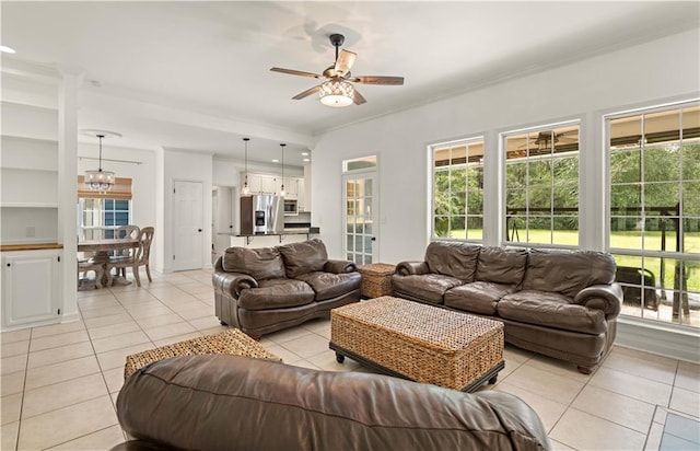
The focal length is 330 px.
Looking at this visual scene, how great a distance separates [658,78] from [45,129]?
6.98m

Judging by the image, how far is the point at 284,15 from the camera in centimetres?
283

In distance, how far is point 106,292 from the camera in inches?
206

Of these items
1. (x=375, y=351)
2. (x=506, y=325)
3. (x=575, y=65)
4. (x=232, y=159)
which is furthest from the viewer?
(x=232, y=159)

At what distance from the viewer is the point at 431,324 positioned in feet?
8.06

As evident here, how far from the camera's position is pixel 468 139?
4.55 m

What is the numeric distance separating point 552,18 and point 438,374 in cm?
312

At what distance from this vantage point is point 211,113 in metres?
5.34

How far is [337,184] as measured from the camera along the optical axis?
21.0ft

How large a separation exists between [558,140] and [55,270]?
6025 mm

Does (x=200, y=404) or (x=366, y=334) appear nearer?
(x=200, y=404)

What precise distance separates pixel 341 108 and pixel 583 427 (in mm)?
4865

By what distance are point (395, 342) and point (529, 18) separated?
2.97 m

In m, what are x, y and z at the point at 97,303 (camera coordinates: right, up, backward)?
(-3.52, -1.09, -4.57)

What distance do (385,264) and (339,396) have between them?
435cm

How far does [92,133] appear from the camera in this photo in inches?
226

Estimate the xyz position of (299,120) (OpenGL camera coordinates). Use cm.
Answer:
(-93, 190, -595)

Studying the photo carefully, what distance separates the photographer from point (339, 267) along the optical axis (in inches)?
168

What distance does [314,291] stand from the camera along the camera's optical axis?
362 cm

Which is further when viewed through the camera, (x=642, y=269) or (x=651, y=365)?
(x=642, y=269)

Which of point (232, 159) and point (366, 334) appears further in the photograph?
point (232, 159)

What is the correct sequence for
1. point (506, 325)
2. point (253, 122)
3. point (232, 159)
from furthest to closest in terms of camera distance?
point (232, 159)
point (253, 122)
point (506, 325)

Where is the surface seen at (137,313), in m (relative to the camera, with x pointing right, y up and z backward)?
(-2.70, -1.12, -4.14)
